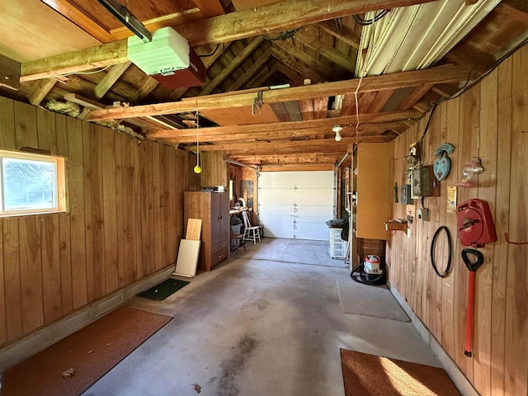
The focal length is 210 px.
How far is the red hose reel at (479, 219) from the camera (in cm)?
140.5
